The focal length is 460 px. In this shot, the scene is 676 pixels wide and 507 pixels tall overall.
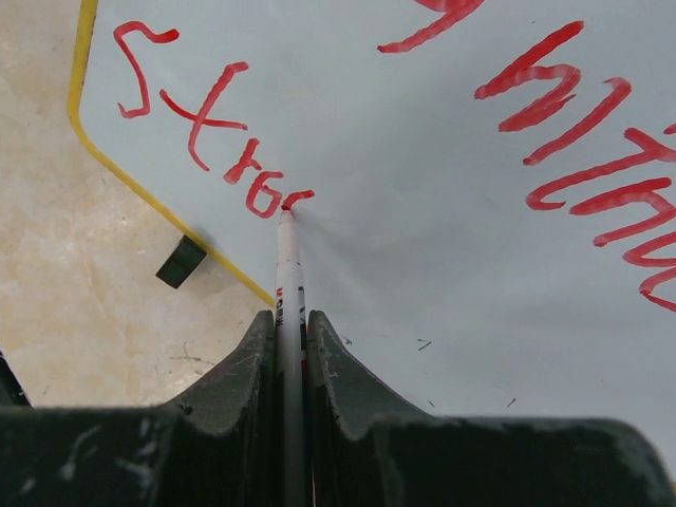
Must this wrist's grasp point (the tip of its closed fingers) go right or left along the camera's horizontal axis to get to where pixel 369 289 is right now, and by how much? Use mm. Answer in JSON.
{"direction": "right", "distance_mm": 27}

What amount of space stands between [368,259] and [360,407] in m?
0.113

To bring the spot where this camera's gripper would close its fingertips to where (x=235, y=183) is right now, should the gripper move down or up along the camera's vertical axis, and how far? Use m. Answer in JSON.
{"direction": "up", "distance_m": 0.050}

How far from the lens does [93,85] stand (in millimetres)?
180

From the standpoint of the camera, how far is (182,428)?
0.105ft

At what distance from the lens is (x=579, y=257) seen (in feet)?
0.475

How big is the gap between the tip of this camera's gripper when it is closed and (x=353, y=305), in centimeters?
6.2

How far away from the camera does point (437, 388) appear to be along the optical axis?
8.73 inches

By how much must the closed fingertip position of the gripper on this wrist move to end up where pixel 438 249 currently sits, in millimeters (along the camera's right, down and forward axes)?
(50, -23, 17)

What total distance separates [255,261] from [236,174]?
0.048m

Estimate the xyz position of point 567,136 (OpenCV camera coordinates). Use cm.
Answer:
(6.0, -3.0, 12.3)

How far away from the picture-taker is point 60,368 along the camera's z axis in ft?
0.799

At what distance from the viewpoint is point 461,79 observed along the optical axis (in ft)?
0.406

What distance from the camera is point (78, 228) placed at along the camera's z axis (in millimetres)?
236

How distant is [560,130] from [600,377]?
0.334ft

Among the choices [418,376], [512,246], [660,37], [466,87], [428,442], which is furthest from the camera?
[418,376]

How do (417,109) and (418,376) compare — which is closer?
(417,109)

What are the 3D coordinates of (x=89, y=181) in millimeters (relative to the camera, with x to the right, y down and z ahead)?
(-132, -39, 234)

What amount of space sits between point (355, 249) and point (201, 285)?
0.356 ft

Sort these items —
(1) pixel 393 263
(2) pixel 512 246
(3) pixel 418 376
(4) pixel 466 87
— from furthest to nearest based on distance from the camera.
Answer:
1. (3) pixel 418 376
2. (1) pixel 393 263
3. (2) pixel 512 246
4. (4) pixel 466 87

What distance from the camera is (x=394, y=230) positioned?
16.8cm

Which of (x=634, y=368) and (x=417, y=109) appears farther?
(x=634, y=368)

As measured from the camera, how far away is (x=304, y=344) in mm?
112

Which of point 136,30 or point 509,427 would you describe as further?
point 136,30

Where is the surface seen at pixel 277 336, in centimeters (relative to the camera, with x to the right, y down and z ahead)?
(-1.5, 2.0, 11.2)

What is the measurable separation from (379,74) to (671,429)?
169mm

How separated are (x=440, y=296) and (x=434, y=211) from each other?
40 mm
